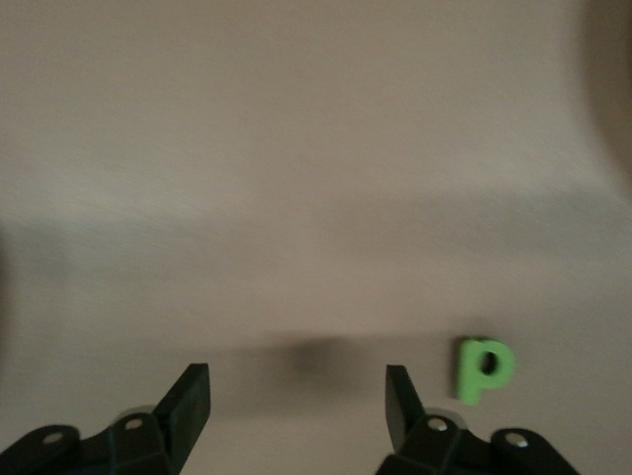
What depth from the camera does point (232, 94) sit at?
194mm

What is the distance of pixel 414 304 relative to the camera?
0.20 m

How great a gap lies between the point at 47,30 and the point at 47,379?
17.6cm

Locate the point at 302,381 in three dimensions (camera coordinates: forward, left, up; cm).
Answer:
(19.9, 0.7, -7.3)

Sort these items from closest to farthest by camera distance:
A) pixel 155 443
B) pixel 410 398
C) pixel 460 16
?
1. pixel 155 443
2. pixel 410 398
3. pixel 460 16

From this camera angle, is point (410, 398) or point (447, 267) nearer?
point (410, 398)

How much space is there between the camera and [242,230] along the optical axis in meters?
0.20

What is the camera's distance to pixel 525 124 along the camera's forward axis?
187mm

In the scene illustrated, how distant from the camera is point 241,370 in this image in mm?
201

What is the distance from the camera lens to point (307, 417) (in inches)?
7.88

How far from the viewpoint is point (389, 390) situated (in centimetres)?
14.8

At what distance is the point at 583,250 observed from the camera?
0.620 feet

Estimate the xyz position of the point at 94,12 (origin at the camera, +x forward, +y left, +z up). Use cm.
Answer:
(19.5, 10.8, 11.0)

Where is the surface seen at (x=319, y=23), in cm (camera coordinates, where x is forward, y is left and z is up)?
(19.0, -0.2, 10.2)

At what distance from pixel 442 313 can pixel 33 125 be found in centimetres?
22.5

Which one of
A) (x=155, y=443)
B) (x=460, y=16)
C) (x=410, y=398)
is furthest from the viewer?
(x=460, y=16)

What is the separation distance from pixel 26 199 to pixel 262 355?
144 mm

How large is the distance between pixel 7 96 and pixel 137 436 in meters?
0.19

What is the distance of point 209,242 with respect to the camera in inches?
7.79

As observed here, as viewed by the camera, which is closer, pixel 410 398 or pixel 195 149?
pixel 410 398

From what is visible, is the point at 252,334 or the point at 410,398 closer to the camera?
the point at 410,398

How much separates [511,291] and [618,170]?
7.6cm

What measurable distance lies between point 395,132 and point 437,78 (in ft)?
0.10
